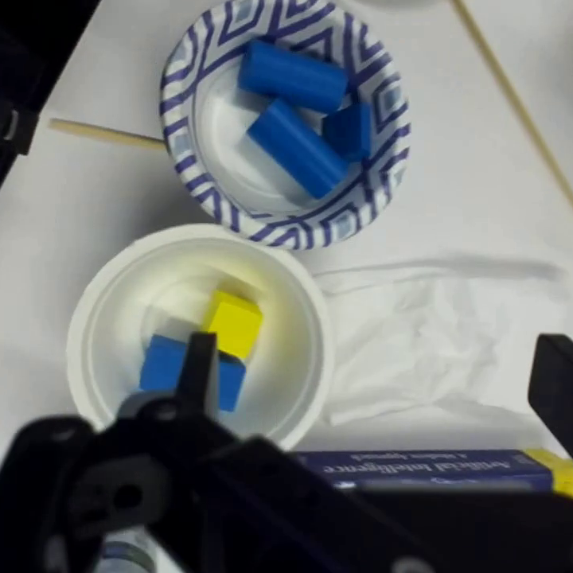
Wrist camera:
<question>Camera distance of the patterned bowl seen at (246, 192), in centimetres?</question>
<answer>38.2cm</answer>
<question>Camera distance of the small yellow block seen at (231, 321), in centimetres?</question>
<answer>38.2cm</answer>
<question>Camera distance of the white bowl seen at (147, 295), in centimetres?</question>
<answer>37.8cm</answer>
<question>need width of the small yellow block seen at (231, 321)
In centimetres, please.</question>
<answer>3.6cm</answer>
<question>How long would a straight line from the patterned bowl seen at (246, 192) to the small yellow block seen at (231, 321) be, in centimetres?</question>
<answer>8.5cm</answer>
